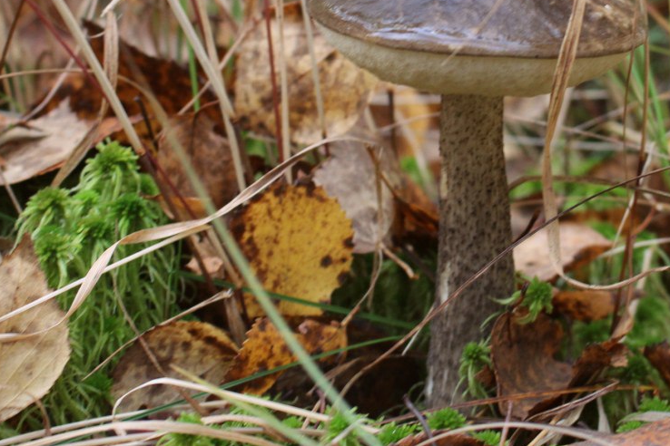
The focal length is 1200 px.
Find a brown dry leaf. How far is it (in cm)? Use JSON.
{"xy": [17, 355], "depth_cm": 28.1}
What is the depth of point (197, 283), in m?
0.33
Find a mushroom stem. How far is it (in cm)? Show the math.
Pixel: (468, 234)
Edge pixels: (449, 402), (478, 96)
Apparent size = sqrt((478 - 449)^2 + (402 - 96)^2) = 307 px
Actual size ≈ 8.0 cm
Distance from the camera = focal length * actual size / apparent size = 1200 * 8.0 / 307 = 31.3 cm
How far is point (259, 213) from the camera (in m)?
0.32
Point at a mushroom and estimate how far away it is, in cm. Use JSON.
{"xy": [472, 66], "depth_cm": 25.5}
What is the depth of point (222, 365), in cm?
30.8
